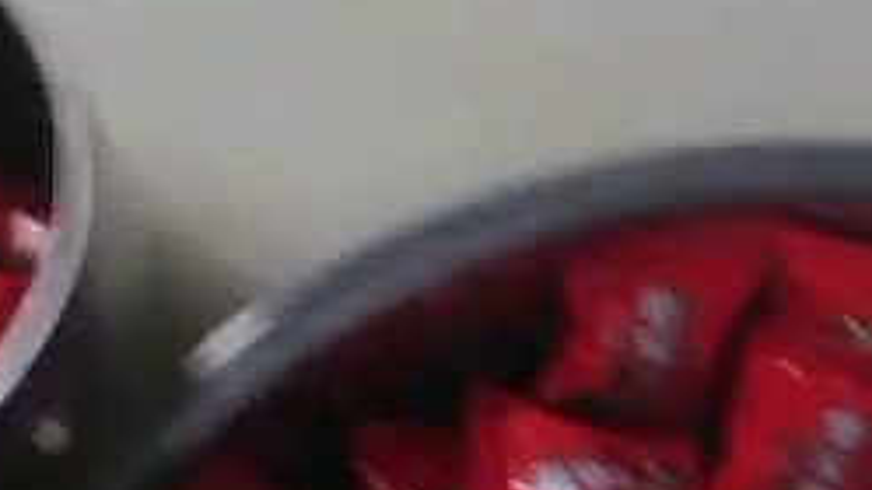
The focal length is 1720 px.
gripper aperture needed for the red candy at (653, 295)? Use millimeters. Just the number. 22
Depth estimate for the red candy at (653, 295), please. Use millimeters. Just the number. 223
